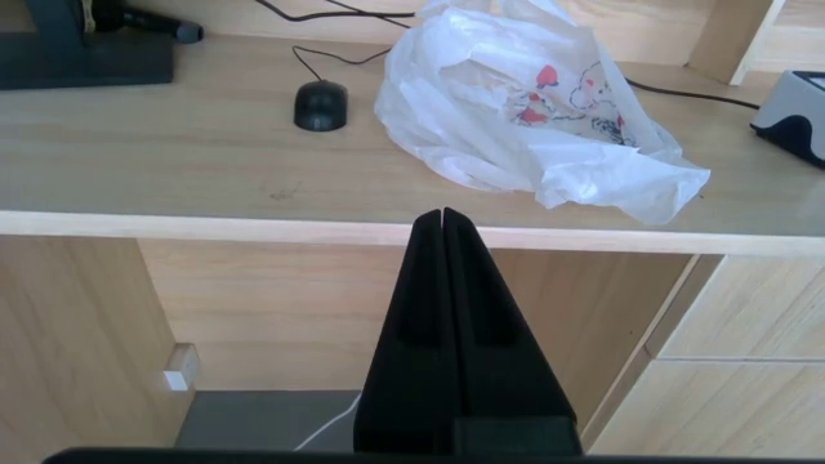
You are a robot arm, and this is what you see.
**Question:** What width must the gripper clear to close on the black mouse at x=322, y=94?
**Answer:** Somewhere near 2.0in.

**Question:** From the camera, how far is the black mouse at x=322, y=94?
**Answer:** Roughly 16.2in from the viewpoint.

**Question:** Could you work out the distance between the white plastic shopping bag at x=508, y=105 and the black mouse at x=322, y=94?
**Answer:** Best guess: 8.9in.

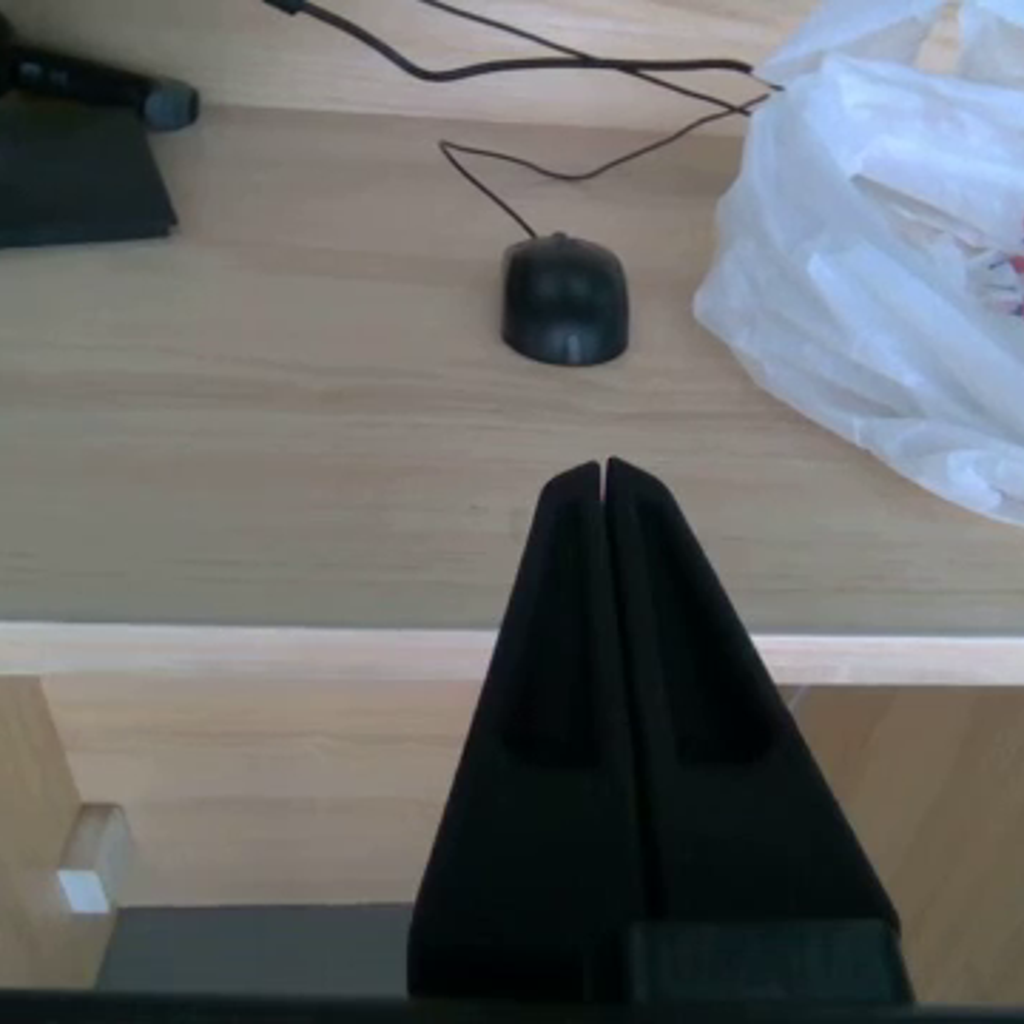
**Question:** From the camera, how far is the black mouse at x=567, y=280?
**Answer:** Roughly 14.7in from the viewpoint.

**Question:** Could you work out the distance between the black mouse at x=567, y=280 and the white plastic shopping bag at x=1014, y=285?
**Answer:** Best guess: 9.8in.

